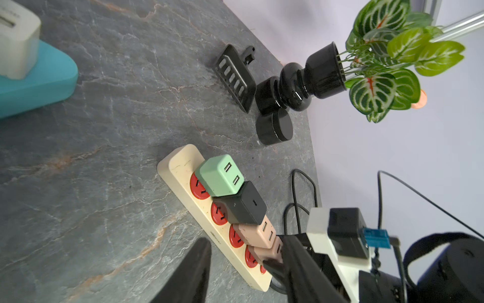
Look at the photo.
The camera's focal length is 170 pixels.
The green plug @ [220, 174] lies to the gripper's left.
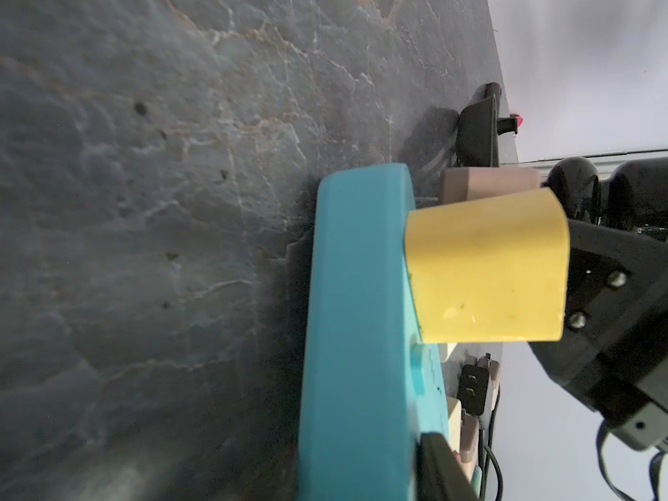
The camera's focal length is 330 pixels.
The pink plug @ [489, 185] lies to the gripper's right.
